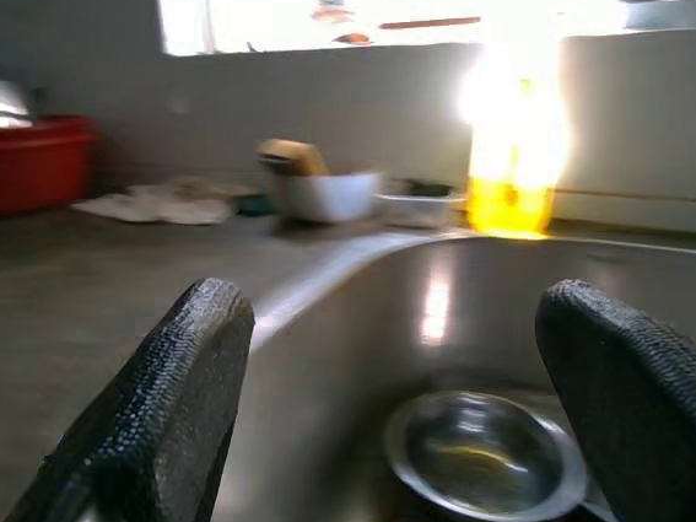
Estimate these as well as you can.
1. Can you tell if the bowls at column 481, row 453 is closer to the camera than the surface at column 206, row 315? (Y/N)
N
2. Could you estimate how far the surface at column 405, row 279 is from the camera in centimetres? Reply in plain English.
Roughly 47.9 cm from the viewpoint.
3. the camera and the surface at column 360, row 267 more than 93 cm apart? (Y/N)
N
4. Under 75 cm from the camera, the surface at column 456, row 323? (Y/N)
Y
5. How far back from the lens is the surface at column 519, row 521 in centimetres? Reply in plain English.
38.3 cm from the camera.
